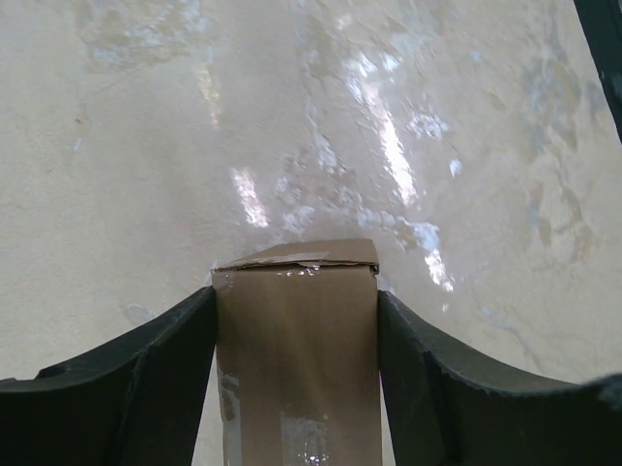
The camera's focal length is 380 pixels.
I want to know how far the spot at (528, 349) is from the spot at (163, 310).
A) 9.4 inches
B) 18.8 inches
A)
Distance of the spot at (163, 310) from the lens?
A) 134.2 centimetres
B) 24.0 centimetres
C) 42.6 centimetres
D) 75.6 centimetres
B)
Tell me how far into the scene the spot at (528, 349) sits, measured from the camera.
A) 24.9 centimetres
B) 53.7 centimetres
A)
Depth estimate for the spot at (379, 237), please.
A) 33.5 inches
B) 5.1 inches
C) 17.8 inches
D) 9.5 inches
D)
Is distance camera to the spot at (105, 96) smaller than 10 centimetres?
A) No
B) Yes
A)
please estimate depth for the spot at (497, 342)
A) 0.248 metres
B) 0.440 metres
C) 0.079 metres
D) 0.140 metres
A)
